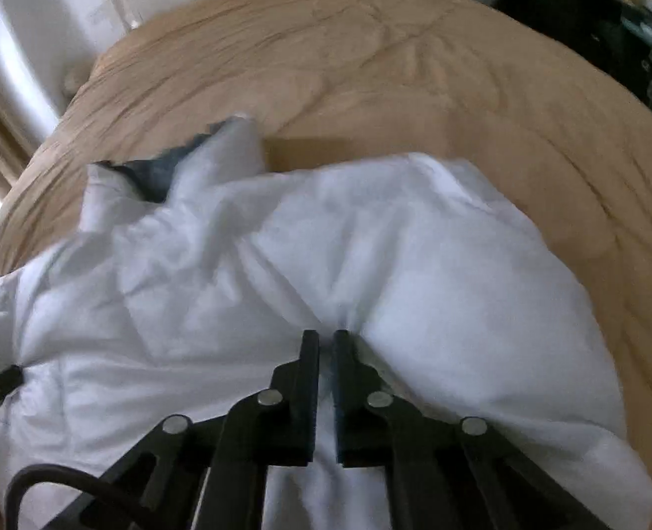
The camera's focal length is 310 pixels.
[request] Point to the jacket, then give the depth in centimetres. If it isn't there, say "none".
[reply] (378, 241), 13.3 centimetres
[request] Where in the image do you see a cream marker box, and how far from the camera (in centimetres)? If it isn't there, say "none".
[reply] none
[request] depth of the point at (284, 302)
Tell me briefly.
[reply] The camera is separated from the point at (284, 302) by 13.2 centimetres.
